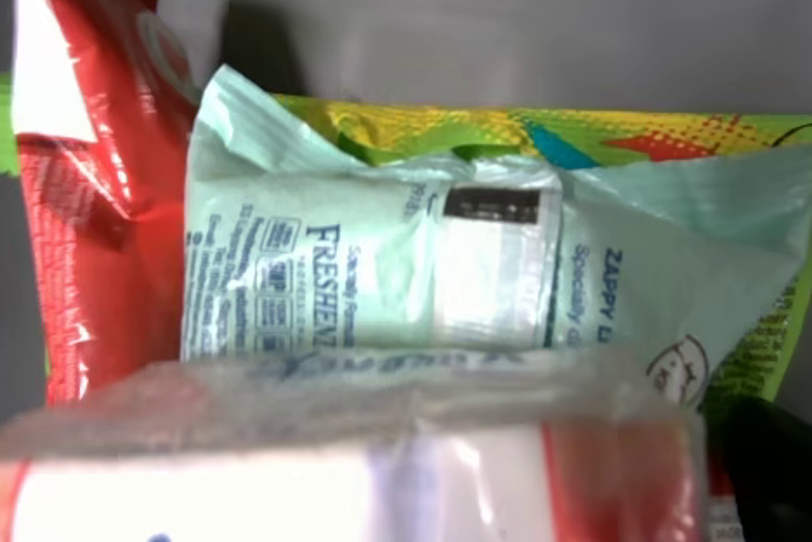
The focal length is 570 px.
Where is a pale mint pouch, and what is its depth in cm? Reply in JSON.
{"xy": [406, 254], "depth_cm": 7.3}
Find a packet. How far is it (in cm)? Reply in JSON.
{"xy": [101, 89], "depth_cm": 8.0}
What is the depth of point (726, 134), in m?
0.088
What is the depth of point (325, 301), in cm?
7.4
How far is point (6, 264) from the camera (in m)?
0.125
